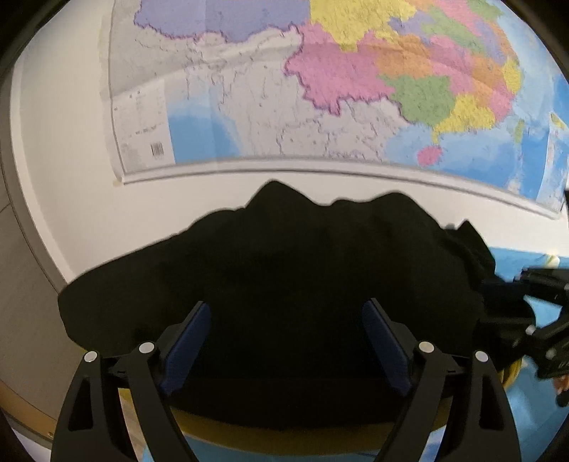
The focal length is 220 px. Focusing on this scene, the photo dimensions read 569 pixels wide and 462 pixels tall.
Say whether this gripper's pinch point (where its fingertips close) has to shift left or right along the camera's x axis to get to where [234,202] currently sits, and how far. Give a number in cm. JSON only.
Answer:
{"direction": "left", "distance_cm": 7.6}

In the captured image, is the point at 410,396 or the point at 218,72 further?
the point at 218,72

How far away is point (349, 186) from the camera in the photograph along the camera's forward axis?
272mm

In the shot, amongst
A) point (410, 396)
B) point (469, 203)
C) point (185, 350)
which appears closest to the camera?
point (410, 396)

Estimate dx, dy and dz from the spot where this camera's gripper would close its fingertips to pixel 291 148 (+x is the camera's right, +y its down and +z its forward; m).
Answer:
(0.009, -0.158, 0.125)

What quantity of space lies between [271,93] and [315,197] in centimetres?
15.0

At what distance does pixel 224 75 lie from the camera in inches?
8.12

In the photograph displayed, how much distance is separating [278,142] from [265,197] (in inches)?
3.22

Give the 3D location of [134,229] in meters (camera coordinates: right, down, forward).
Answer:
(-0.324, -0.038, 0.392)

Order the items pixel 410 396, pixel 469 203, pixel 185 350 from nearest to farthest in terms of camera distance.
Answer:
pixel 410 396 → pixel 185 350 → pixel 469 203

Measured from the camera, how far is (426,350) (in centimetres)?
6.6

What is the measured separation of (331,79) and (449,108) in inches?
6.11

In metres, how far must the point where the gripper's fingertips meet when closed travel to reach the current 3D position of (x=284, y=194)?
0.14

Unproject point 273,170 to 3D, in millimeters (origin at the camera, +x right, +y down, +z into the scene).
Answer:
(-15, -101, 277)

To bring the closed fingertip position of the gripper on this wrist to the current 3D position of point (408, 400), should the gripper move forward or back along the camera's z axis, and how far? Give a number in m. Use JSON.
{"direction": "back", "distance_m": 0.083}

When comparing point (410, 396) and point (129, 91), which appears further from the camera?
point (129, 91)

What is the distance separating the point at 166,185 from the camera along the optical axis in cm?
31.7

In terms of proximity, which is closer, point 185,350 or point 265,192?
point 185,350

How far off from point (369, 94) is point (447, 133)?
115 mm

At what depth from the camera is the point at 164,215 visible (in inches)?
13.99

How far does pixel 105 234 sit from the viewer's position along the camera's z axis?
0.43 meters

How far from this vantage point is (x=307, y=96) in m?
0.21

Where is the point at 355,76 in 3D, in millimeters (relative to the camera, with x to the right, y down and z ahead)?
(81, -196, 186)

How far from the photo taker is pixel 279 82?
0.21m

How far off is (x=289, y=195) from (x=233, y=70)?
0.18m

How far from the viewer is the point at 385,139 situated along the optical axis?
225 millimetres

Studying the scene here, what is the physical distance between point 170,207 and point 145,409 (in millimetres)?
361
